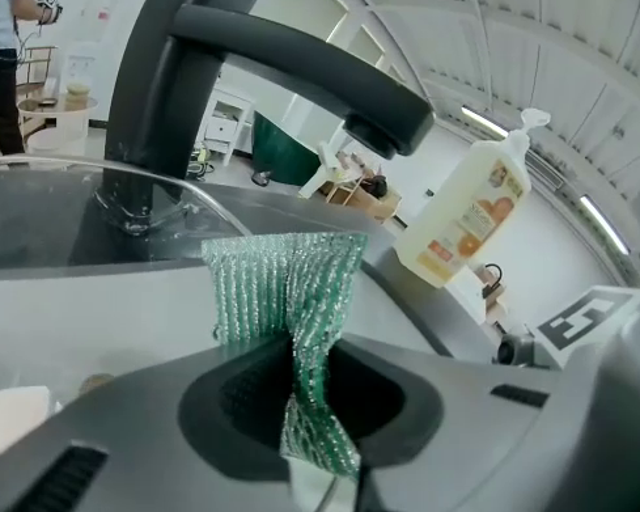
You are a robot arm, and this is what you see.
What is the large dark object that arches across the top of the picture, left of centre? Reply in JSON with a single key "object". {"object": "faucet"}
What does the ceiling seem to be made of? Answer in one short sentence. It seems to be made of ribbed metal sheeting.
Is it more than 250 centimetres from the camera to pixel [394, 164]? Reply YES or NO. YES
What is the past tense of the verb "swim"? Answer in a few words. Swam
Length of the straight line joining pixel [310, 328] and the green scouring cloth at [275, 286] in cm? 2.7 centimetres
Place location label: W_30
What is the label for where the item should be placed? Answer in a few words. W_30
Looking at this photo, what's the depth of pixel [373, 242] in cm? 29.1 centimetres
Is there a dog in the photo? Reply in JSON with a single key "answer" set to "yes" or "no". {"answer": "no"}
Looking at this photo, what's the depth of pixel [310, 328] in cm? 9.7 centimetres
